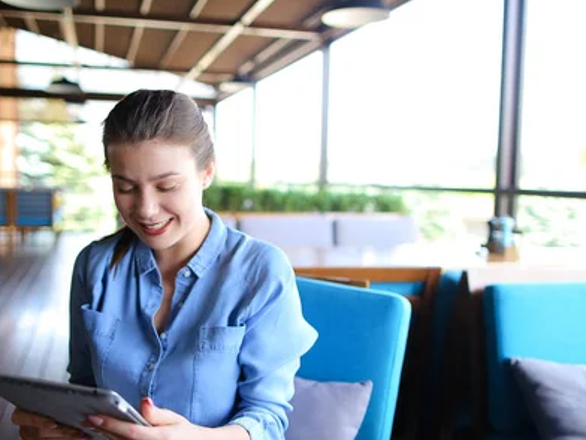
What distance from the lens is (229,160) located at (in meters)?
14.4

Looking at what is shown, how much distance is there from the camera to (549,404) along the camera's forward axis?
71.8 inches

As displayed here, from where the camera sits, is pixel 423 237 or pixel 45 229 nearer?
pixel 423 237

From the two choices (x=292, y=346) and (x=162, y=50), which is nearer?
(x=292, y=346)

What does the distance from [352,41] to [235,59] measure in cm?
394

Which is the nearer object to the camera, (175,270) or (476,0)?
(175,270)

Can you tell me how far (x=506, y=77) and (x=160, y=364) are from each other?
509 centimetres

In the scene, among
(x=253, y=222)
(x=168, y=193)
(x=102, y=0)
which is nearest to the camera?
(x=168, y=193)

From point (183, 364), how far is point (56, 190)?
11227 mm

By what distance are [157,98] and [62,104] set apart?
599 inches

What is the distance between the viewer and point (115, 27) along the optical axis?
10.9 meters

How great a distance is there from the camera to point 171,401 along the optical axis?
121cm

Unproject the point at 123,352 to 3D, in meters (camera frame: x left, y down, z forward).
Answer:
(0.33, 0.25, 1.24)

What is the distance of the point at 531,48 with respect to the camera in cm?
554

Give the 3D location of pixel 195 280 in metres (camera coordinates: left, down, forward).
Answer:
(0.20, 0.12, 1.30)

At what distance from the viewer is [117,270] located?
1.33m

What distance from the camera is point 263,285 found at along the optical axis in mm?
1269

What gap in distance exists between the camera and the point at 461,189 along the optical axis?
244 inches

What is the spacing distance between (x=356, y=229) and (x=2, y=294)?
3557mm

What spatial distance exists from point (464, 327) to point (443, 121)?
5.03m

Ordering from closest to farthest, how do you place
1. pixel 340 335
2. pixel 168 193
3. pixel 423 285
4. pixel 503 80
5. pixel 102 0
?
pixel 168 193, pixel 340 335, pixel 423 285, pixel 503 80, pixel 102 0

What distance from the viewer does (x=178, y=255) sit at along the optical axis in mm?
1359

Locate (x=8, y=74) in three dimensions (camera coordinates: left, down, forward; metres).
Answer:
(6.53, -3.34, 14.71)
